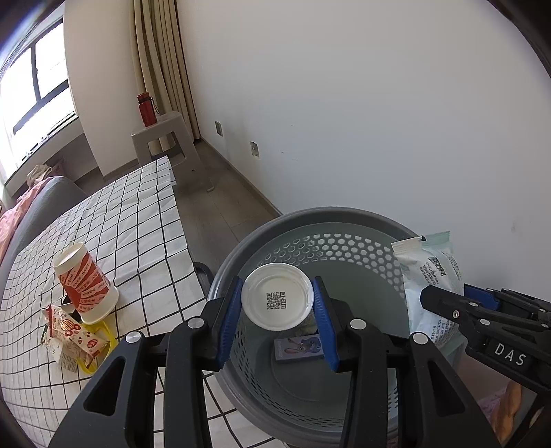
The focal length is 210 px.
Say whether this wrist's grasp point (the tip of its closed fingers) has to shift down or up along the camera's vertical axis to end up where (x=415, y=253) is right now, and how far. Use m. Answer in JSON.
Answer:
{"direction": "up", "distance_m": 0.021}

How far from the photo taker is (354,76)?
29.3cm

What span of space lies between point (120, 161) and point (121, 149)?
0.377ft

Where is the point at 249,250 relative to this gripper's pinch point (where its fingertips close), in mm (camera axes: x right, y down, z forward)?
(-29, -18, 99)

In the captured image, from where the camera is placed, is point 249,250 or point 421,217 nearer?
point 249,250

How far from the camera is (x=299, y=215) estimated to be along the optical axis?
0.836 ft

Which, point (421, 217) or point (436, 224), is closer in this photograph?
point (436, 224)

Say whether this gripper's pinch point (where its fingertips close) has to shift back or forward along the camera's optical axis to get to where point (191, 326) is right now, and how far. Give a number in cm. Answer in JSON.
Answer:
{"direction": "back", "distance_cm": 5.8}

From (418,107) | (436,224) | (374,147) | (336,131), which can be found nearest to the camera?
(418,107)

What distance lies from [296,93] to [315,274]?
44.6 centimetres

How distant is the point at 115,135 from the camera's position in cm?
134.1

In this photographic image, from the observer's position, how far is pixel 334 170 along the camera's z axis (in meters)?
0.483

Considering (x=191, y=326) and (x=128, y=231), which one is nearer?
(x=191, y=326)

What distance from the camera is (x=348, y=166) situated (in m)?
0.434

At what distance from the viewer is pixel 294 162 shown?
62.0cm

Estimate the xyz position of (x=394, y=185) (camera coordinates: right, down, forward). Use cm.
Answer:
(22.2, -9.3, 34.7)

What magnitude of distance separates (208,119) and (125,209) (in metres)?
1.165

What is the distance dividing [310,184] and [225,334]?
1.869 ft

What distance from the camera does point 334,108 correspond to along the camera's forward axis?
1.253 ft

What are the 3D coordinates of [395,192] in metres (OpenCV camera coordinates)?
(0.226, -0.083, 0.354)

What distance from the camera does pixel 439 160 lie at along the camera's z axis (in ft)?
0.795

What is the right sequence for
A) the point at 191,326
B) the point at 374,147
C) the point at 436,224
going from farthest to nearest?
1. the point at 374,147
2. the point at 436,224
3. the point at 191,326

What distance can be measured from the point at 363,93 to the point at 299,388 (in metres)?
0.549

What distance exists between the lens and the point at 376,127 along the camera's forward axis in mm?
320

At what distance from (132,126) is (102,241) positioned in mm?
1776

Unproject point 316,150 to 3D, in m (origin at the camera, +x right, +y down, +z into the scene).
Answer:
(0.103, -0.216, 0.505)

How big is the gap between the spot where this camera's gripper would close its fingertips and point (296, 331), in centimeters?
29.9
